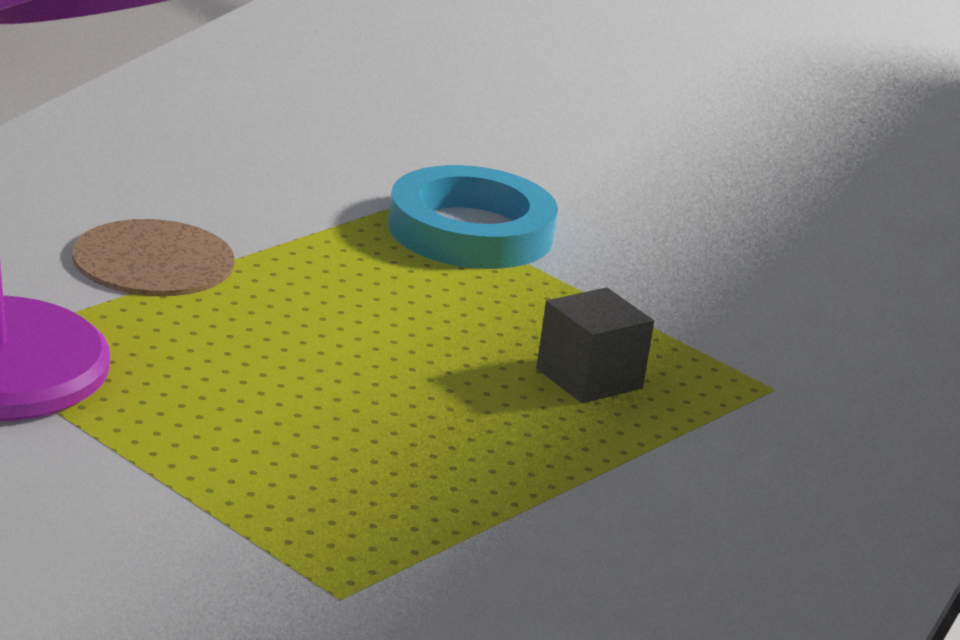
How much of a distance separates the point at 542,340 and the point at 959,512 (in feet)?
0.89

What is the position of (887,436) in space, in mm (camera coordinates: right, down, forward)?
(247, 71, 1424)

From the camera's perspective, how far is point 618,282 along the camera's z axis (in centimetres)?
157.0

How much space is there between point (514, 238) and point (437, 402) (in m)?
0.20

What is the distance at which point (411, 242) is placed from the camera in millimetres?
1573

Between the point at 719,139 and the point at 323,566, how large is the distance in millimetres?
698

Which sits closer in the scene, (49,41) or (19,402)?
(19,402)

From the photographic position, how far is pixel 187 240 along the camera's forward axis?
1541 millimetres

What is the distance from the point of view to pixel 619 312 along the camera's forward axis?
1423 mm

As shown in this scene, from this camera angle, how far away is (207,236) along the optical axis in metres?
1.55

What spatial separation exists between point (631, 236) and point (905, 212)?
0.23 metres

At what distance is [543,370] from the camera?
4.729 ft

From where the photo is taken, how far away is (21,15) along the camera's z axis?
1.19 meters

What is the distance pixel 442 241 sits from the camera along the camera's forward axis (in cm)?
155.8

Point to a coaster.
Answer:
(153, 257)

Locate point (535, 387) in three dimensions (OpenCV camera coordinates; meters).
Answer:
(0.034, 0.041, 1.426)

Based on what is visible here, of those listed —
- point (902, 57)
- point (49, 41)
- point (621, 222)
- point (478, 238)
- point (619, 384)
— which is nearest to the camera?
point (619, 384)

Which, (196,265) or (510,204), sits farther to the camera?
(510,204)
